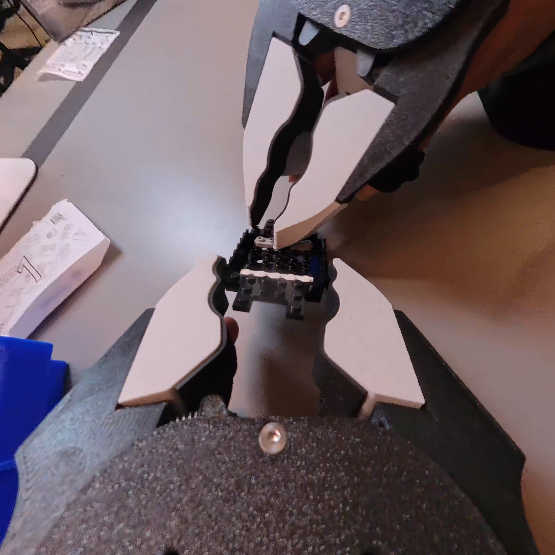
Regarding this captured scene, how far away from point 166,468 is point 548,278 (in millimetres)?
202

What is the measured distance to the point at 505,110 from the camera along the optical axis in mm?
165

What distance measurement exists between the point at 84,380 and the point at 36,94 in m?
0.504

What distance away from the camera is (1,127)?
327mm

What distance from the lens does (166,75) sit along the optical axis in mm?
289

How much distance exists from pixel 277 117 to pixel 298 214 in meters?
0.047

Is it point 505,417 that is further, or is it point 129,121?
point 129,121

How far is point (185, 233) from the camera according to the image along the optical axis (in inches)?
7.85

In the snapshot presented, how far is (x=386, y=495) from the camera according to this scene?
4.1cm

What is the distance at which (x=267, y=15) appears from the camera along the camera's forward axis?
0.343 feet

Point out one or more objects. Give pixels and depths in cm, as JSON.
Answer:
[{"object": "black brick build", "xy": [279, 288], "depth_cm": 11.7}, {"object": "blue bin", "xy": [27, 390], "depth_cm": 13.8}, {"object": "printed sheet", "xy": [78, 54], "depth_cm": 34.8}]

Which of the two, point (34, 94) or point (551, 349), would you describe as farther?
point (34, 94)

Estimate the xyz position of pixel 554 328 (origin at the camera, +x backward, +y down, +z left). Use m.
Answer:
(-0.126, 0.027, -0.150)

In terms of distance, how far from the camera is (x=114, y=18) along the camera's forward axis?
0.376 m

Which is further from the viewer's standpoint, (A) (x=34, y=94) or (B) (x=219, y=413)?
(A) (x=34, y=94)

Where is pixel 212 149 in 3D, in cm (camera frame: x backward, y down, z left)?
(-22.8, -12.5, 6.4)

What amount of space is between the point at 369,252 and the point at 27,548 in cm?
17.3

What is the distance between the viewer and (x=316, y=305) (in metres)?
0.156
